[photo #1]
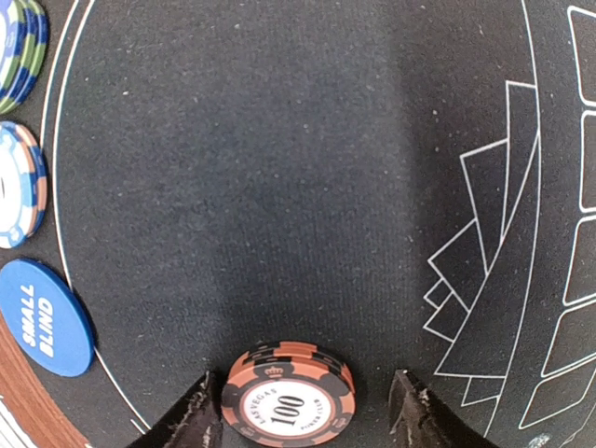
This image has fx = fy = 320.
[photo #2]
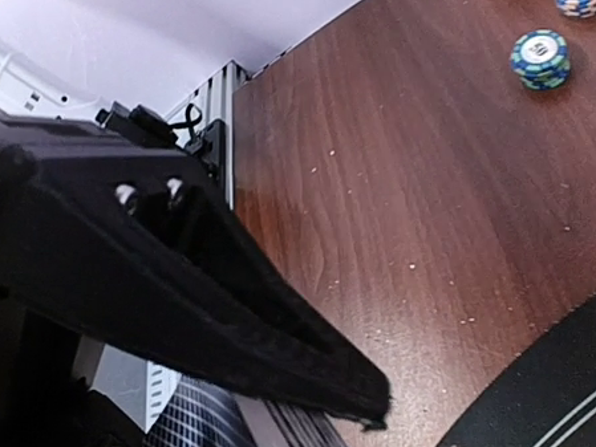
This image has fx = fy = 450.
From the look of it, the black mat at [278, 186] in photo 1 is 75 millimeters from the camera.
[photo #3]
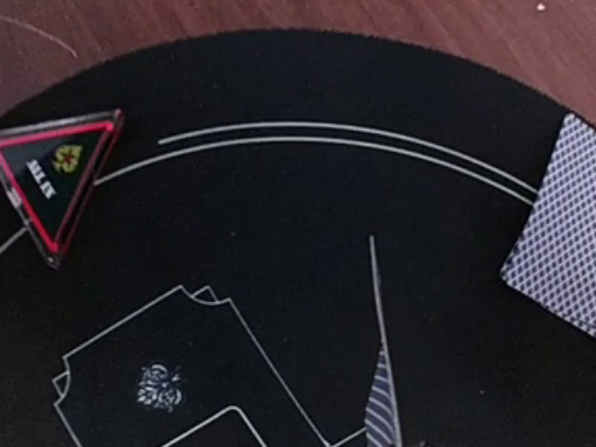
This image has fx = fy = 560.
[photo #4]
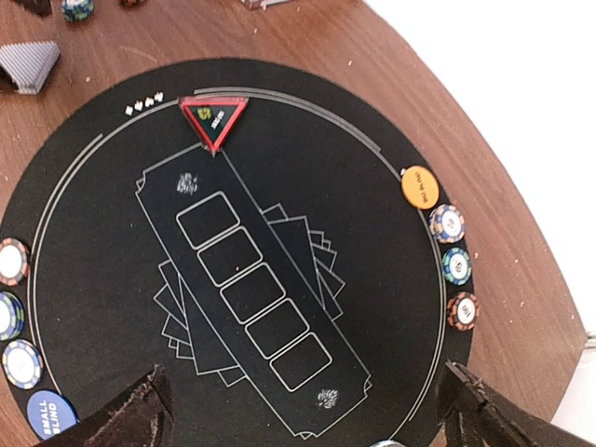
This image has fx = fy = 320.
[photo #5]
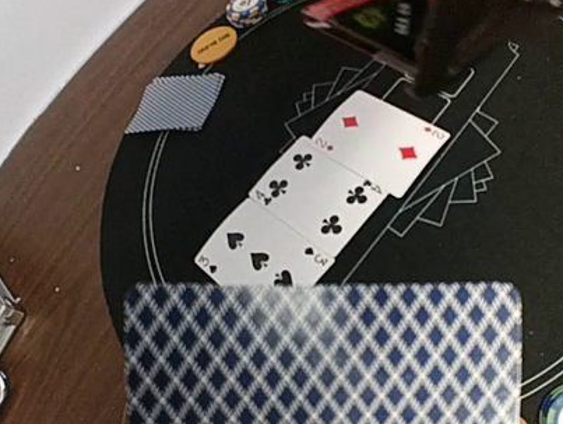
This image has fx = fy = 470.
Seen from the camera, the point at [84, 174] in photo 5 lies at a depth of 425 millimeters.
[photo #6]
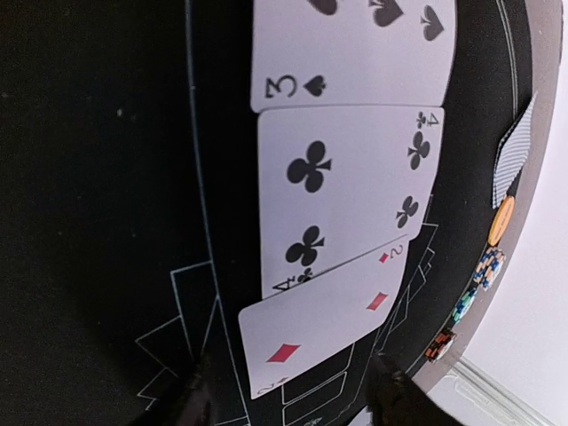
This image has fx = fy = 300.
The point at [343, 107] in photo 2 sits 411 millimeters from the camera.
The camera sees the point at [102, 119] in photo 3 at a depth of 227 millimeters.
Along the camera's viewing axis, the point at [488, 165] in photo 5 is 292 millimeters out.
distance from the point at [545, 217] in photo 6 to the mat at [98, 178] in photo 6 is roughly 501 millimeters
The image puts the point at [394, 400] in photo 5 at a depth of 62 millimeters.
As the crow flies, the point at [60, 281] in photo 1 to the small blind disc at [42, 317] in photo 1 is 19 millimeters.
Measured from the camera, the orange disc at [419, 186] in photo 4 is 328 millimeters away.
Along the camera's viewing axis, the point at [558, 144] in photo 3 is 225 millimeters out.
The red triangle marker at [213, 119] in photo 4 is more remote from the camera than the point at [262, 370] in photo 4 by 42 millimeters.
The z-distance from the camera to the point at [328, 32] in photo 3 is 241 millimeters.
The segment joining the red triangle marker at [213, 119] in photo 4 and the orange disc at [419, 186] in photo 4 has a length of 224 millimeters.
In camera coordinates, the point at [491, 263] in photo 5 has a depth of 262 millimeters.
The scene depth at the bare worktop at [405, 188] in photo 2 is 325 millimeters.
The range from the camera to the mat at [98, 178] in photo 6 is 54 millimeters.
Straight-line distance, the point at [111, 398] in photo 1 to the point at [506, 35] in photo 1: 181 millimeters.
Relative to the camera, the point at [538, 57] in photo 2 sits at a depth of 268 millimeters.
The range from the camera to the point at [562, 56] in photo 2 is 256 millimeters.
